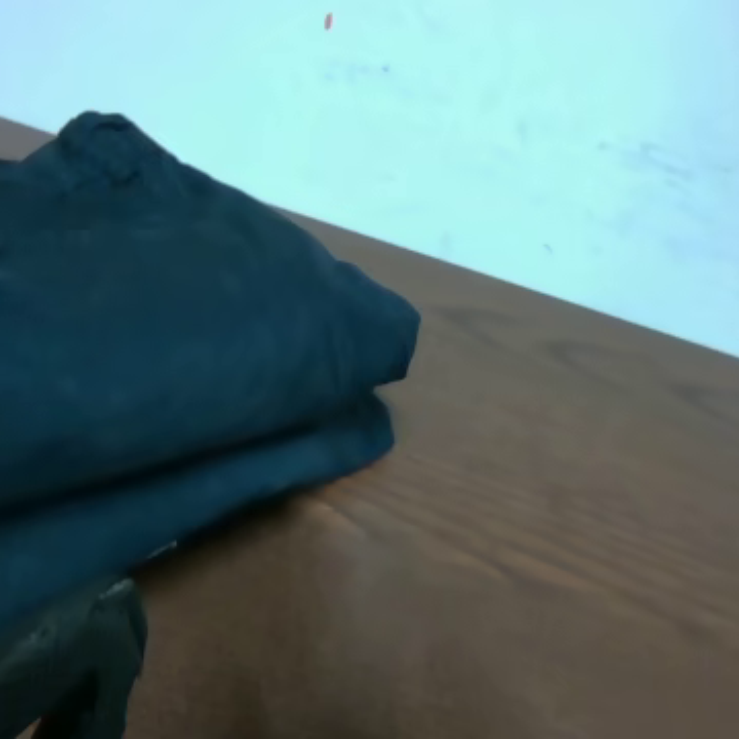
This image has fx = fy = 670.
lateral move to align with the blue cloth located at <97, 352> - Left: 110 millimeters
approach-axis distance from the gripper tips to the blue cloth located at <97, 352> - 113 millimeters
